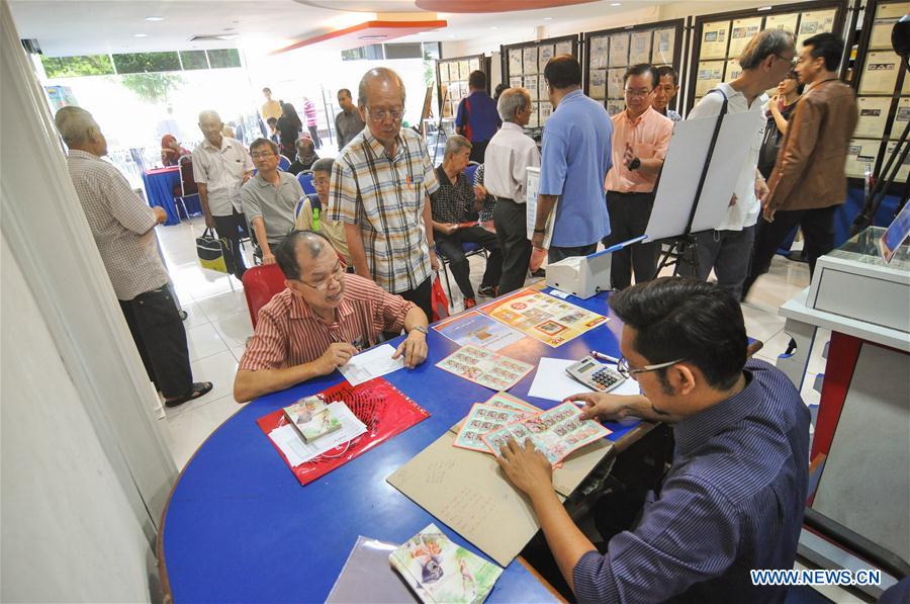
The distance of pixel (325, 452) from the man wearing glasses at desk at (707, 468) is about 3.3 ft.
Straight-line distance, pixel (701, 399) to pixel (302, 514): 3.3 ft.
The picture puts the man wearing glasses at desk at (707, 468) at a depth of 3.8 ft.
